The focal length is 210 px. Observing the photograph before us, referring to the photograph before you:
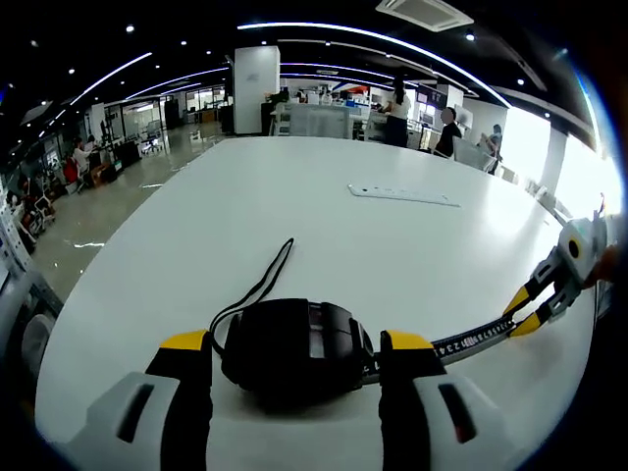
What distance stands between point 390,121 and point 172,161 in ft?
12.543

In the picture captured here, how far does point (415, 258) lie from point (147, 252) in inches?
14.71

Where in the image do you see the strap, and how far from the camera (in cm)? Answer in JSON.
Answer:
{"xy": [260, 285], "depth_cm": 20.6}

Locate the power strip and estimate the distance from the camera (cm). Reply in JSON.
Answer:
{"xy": [402, 194], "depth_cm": 41.4}

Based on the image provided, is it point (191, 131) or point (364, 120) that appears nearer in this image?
point (364, 120)

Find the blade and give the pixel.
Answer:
(471, 341)

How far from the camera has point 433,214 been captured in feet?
1.174

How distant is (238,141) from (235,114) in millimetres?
4770

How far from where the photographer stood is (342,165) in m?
0.546

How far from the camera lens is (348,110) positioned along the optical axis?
4.453ft

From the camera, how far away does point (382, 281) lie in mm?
221

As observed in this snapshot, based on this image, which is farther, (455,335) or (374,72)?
(374,72)

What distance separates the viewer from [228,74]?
4222 mm

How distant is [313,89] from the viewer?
5013 millimetres

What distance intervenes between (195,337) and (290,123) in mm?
1628

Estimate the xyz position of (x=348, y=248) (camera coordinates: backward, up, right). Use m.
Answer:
(-0.265, -0.014, 0.059)

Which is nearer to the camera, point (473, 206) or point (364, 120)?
point (473, 206)

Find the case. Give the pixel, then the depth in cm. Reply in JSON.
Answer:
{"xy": [286, 356], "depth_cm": 8.0}

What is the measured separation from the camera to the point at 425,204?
389mm

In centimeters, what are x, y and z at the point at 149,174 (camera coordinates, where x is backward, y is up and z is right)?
(-277.0, 111.5, -267.4)

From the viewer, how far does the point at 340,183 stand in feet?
1.432
